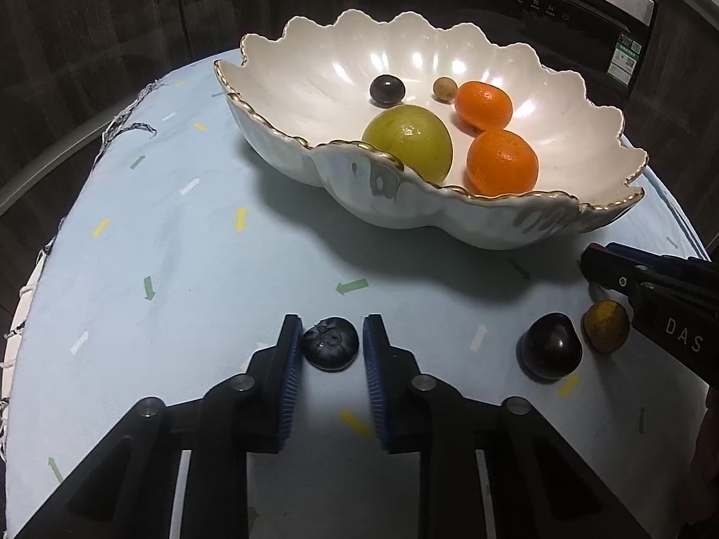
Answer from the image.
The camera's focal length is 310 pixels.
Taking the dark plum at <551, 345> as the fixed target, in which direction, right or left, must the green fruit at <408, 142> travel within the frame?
Right
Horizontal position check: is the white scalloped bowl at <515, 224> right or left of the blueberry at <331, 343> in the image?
Right
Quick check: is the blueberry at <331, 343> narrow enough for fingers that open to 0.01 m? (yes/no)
No
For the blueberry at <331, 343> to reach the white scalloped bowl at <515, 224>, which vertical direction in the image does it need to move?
Up
